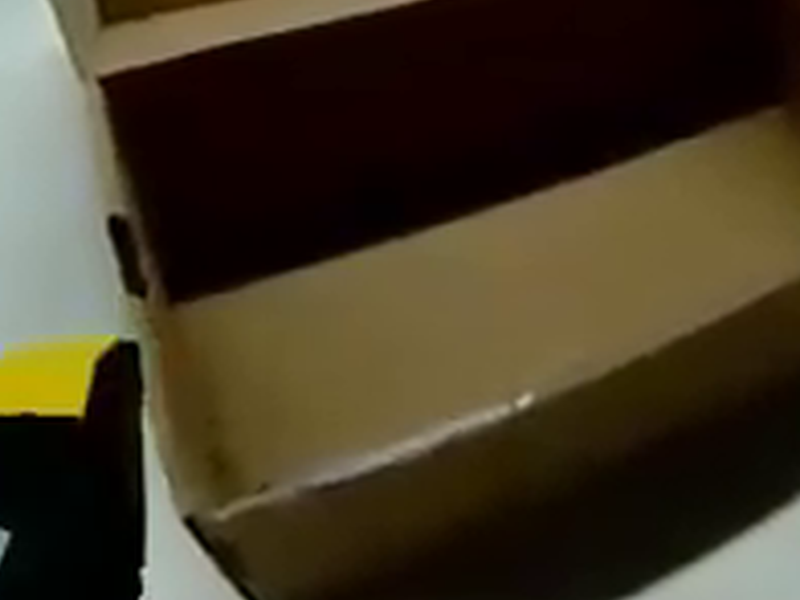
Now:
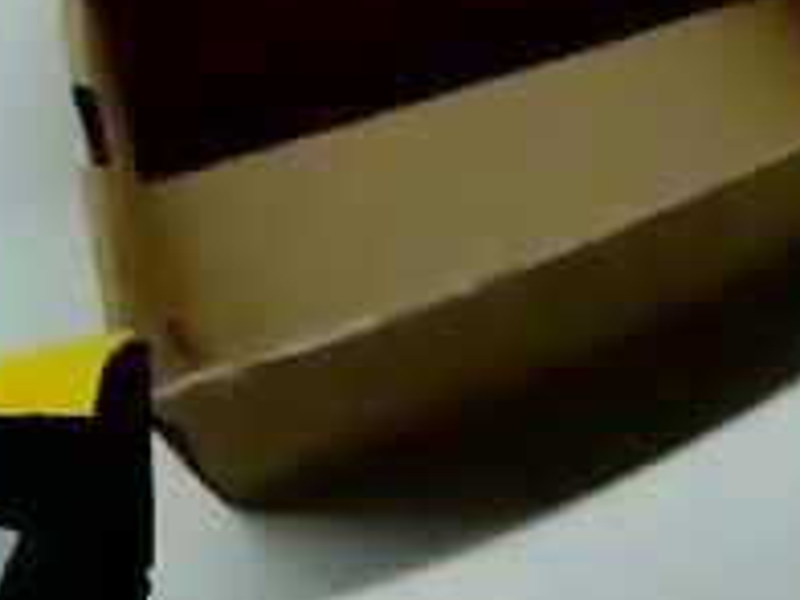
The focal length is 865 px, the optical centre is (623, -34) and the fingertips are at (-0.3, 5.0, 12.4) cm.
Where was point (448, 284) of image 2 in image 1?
[484, 409]
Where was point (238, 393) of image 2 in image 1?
[286, 515]
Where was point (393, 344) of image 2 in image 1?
[430, 468]
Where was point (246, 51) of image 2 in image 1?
[270, 176]
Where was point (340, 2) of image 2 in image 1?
[362, 128]
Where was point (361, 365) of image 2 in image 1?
[398, 487]
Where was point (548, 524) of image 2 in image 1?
out of view
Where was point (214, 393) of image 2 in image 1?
[262, 516]
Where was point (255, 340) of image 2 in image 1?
[294, 466]
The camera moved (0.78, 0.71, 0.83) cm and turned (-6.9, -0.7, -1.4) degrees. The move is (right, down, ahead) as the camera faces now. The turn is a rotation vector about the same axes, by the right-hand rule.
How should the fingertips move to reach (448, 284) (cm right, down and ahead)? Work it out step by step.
Match in image 1: (484, 409)
Lens distortion: too large to triangulate
Depth ≈ 26.0 cm
Right of the camera ≈ -5.6 cm
Down from the camera ≈ 10.2 cm
From the fingertips = (right, down, depth) - fingertips = (-5.6, 10.2, 26.0) - (-0.3, 5.0, 12.4) = (-5.3, 5.2, 13.6) cm
If I closed now, would that point be between the fingertips? no
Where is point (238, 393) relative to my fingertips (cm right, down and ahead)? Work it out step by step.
Match in image 1: (286, 515)
Lens distortion: too large to triangulate
Depth ≈ 15.0 cm
Right of the camera ≈ -7.9 cm
Down from the camera ≈ 8.8 cm
From the fingertips = (right, down, depth) - fingertips = (-7.9, 8.8, 15.0) - (-0.3, 5.0, 12.4) = (-7.6, 3.8, 2.6) cm
If I closed now, would that point be between the fingertips? no
